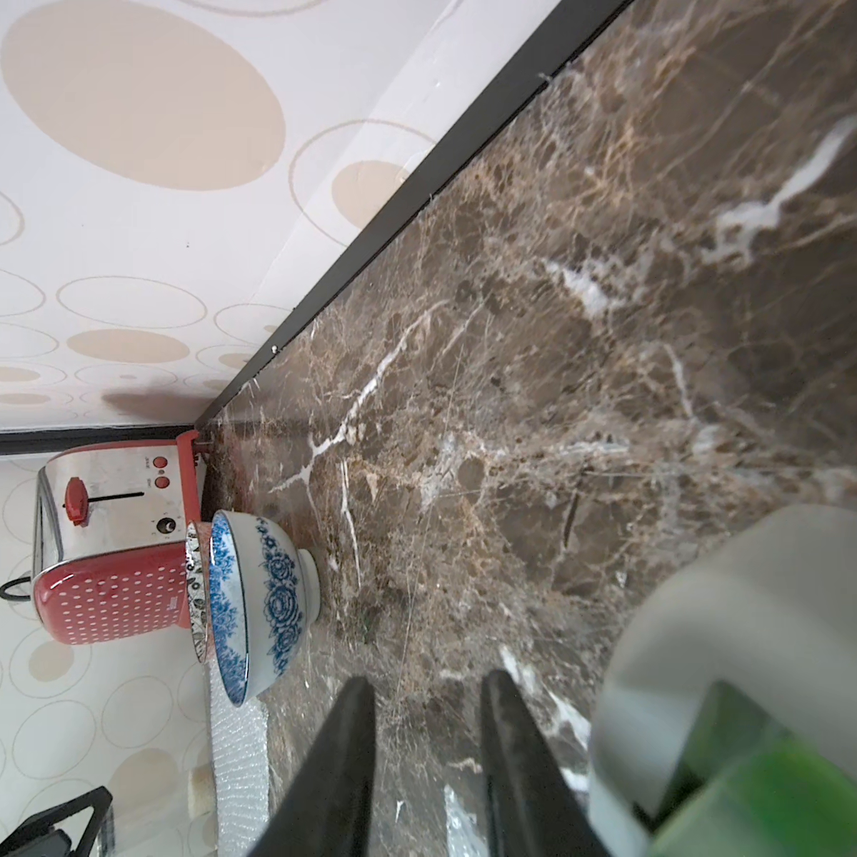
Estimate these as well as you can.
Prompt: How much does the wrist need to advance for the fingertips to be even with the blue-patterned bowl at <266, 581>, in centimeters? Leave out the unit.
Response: 15.2

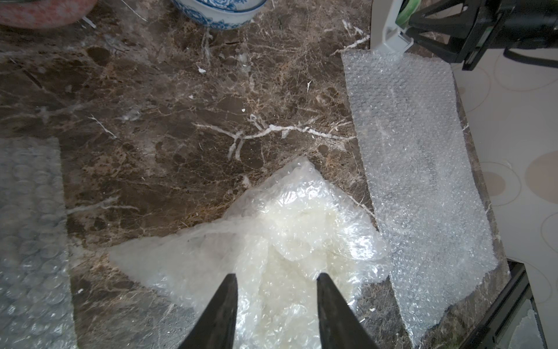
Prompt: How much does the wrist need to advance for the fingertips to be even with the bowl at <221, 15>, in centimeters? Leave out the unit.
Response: 14.9

